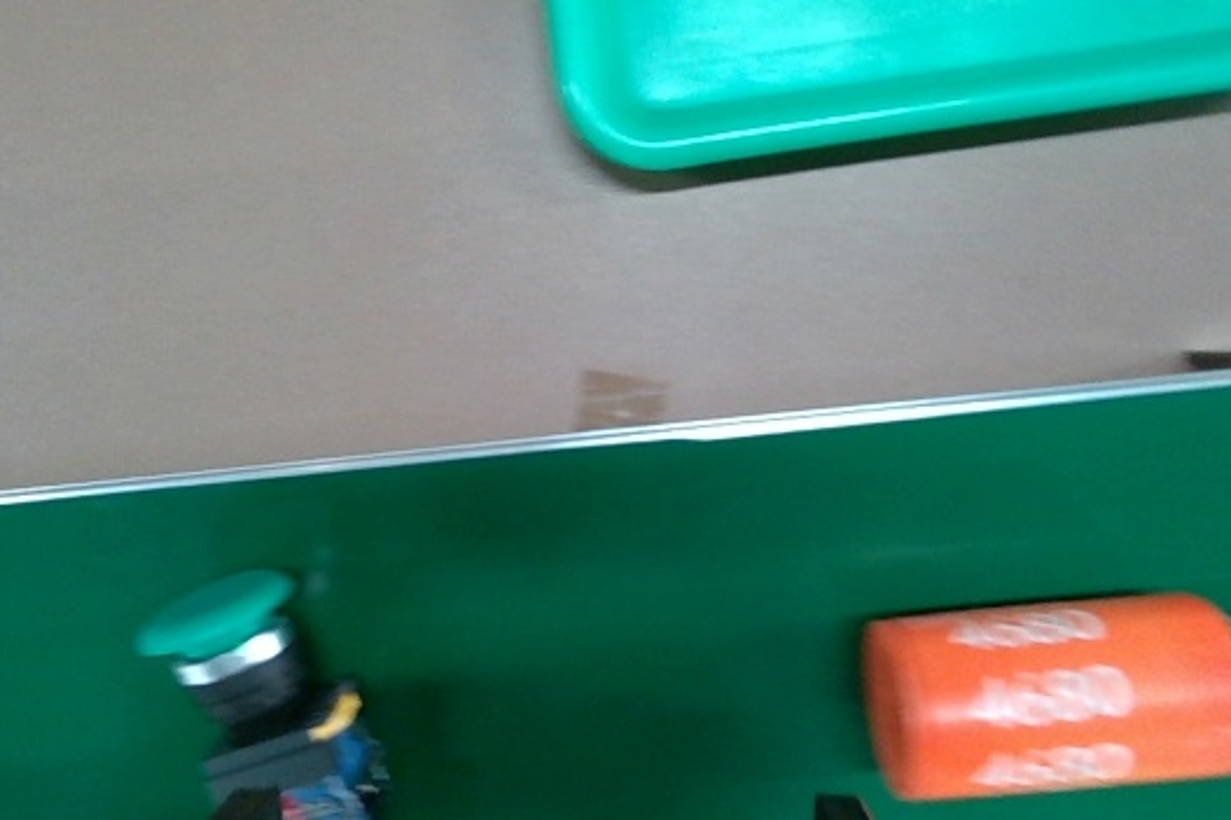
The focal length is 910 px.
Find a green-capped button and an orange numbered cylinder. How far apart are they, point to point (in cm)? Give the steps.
Green-capped button: pixel (227, 613), depth ≈ 22.9 cm
Orange numbered cylinder: pixel (1085, 695), depth ≈ 21.9 cm
Offset in the image plane ≈ 21.4 cm
Depth offset = 22.9 − 21.9 = 1.0 cm
Distance = √(offset in the image plane² + depth offset²) = √(21.4² + 1.0²) = 21.4 cm
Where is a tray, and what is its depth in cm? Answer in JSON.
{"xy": [711, 43], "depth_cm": 28.5}
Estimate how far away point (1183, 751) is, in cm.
21.9
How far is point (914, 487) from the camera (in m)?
0.242
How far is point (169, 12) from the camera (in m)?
0.289
